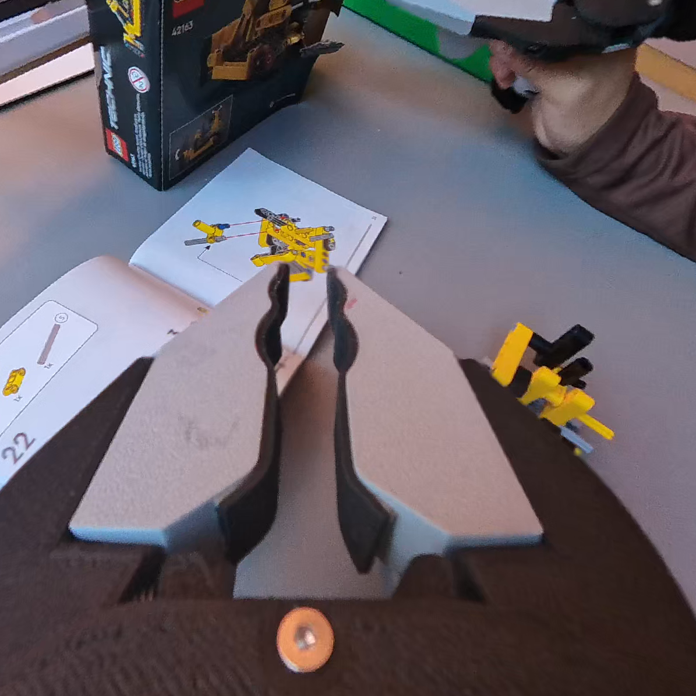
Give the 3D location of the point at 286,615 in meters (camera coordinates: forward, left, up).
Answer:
(0.054, 0.007, -0.029)

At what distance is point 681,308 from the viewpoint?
0.332m

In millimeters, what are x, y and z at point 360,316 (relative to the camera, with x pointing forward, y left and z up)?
(108, -2, 8)

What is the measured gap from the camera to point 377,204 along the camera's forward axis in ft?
0.984

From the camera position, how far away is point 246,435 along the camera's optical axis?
0.079 metres

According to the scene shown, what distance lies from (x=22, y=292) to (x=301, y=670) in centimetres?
21.8

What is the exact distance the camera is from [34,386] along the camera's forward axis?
15.6cm

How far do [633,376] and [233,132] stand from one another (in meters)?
0.281

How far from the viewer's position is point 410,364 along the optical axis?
95 mm

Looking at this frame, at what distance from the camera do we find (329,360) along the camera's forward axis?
0.234 metres

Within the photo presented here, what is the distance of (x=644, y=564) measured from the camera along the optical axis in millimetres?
66

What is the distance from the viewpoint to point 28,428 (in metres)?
0.151

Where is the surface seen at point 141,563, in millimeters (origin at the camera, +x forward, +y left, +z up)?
(61, 27, -27)

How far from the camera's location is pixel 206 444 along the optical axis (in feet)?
0.250

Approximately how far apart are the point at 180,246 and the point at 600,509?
0.715 feet
